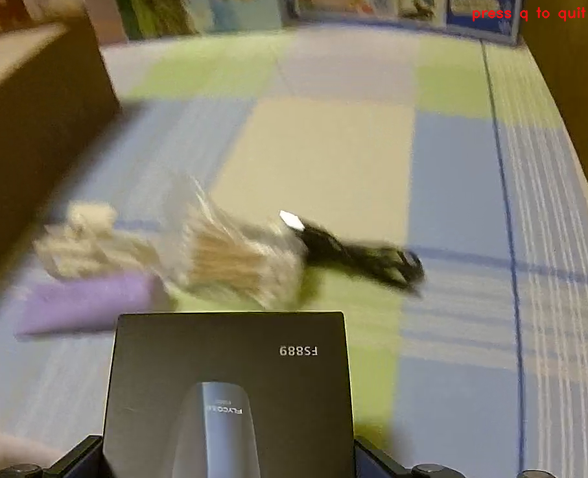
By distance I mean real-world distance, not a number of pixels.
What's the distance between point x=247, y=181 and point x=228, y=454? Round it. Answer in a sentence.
The distance is about 27 centimeters.
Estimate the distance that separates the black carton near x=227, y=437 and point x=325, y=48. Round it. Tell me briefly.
About 48 centimeters, straight-line.
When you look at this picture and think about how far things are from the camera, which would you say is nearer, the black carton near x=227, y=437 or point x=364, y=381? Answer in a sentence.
The black carton near x=227, y=437 is closer to the camera.
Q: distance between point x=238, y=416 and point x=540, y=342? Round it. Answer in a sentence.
My estimate is 22 centimeters.
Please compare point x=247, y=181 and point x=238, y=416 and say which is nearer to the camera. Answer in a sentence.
Point x=238, y=416 is closest.
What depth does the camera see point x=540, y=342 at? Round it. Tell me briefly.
Around 26 centimeters.
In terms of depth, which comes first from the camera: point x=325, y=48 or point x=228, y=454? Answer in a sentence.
Point x=228, y=454 is closer to the camera.
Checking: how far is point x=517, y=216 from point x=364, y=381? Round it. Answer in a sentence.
My estimate is 18 centimeters.
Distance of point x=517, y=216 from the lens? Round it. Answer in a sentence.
I'd say 33 centimeters.
